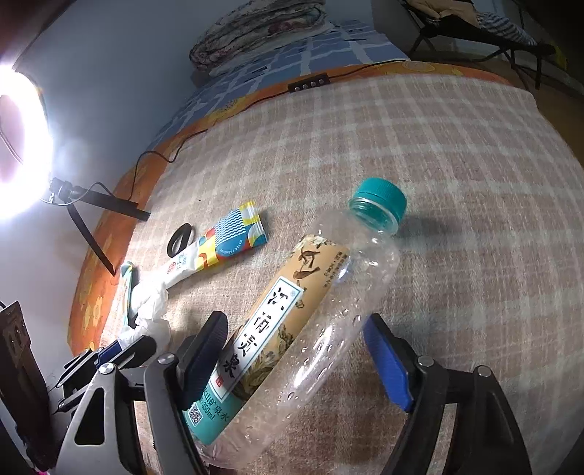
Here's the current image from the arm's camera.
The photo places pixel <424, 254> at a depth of 0.128 m.
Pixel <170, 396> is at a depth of 0.052 m.
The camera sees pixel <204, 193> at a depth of 0.254 m.
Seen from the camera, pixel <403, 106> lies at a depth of 0.194 m.
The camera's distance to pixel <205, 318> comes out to 0.174 m.
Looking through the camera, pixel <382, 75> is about 0.252 m away.
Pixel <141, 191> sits 0.408 m from the camera.
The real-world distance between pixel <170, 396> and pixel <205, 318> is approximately 0.127 m.
